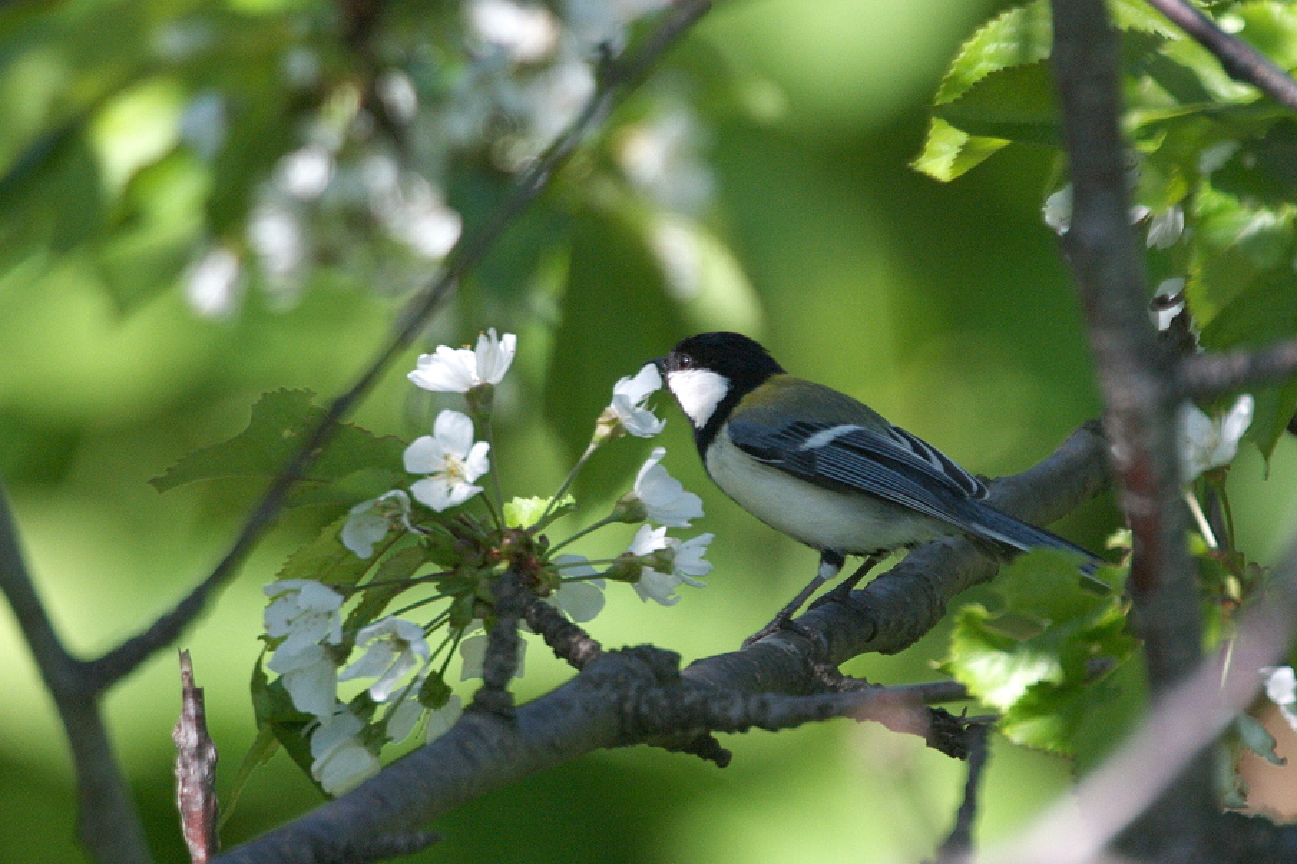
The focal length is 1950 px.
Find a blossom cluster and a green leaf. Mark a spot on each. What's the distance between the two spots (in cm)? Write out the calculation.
Blossom cluster: pixel (459, 568), depth ≈ 60.1 cm
Green leaf: pixel (283, 446), depth ≈ 57.5 cm
Difference across the image ≈ 6.2 cm
Depth difference = 60.1 - 57.5 = 2.6 cm
Total distance = √(difference across the image² + depth difference²) = √(6.2² + 2.6²) = 6.7 cm
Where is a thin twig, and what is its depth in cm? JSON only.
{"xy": [409, 330], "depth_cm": 43.6}
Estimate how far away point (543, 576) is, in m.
0.611
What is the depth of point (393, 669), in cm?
58.4
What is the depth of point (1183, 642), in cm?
44.1
